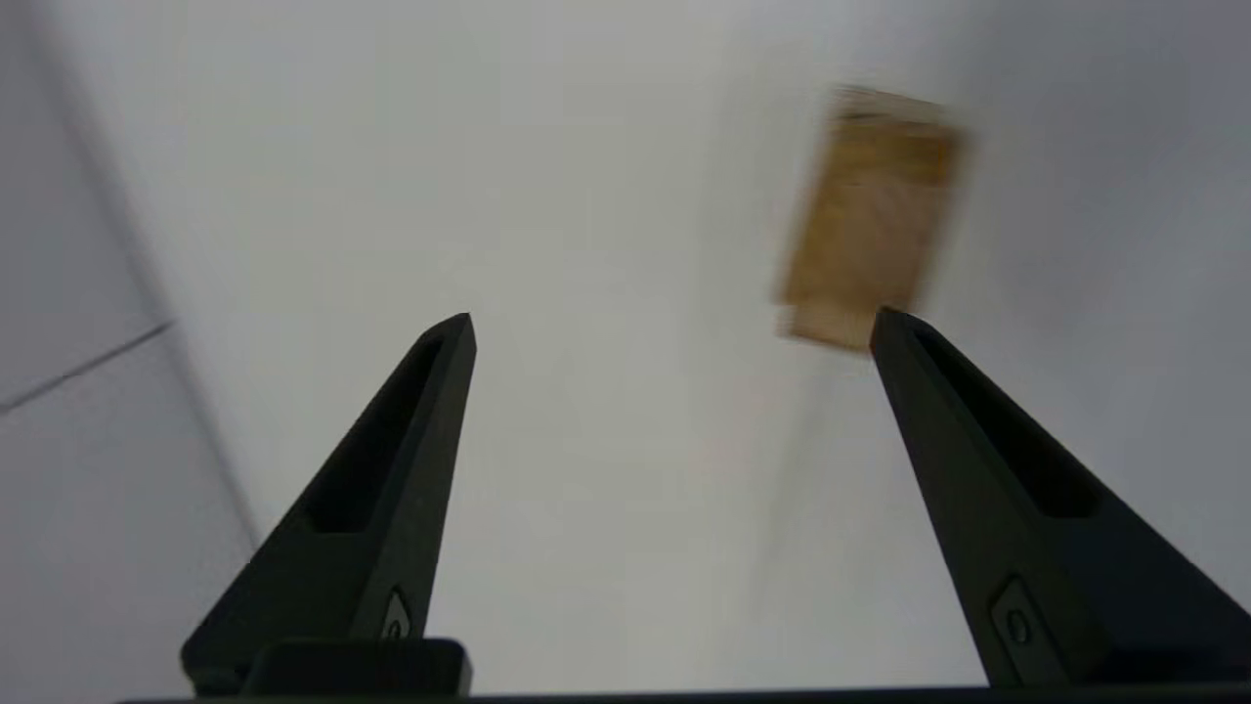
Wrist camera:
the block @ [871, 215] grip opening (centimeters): 3.4
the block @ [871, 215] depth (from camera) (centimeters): 15.6
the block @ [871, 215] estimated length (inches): 2.8
